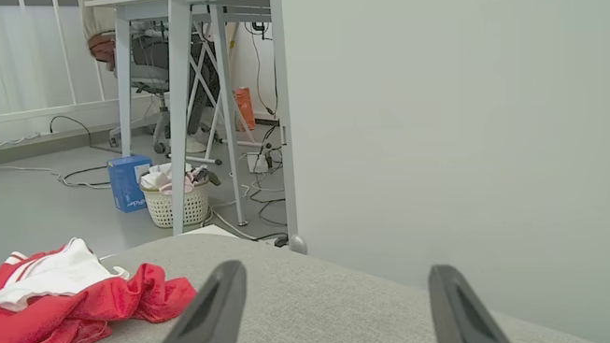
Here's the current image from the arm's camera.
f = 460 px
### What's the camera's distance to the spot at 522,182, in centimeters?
Looks like 56.4 cm.

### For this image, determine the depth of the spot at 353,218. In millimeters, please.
About 776 mm.

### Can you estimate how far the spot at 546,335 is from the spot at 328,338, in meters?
Roughly 0.189 m.

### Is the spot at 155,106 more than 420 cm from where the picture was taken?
no

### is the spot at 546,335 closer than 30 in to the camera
yes

